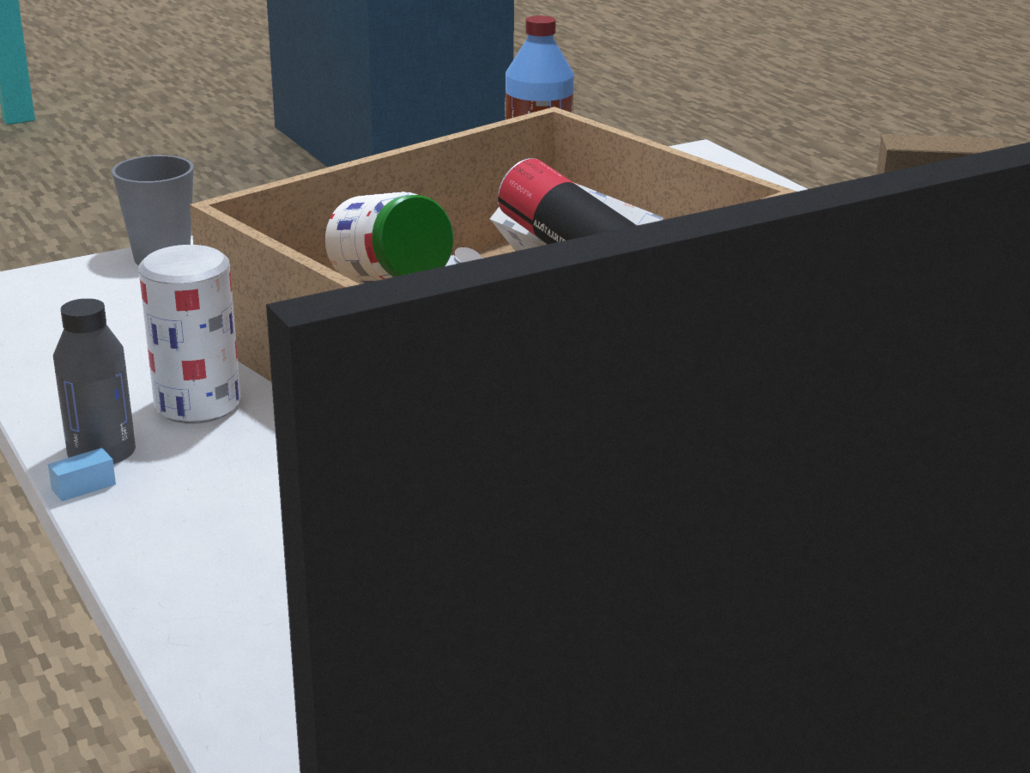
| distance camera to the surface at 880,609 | 0.72 meters. |
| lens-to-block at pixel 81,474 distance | 1.07 meters. |
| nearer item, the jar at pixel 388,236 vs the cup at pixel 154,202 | The jar. |
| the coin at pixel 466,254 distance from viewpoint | 1.36 meters. |
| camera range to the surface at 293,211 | 1.31 meters. |
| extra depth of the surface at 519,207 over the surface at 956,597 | 0.51 meters. |
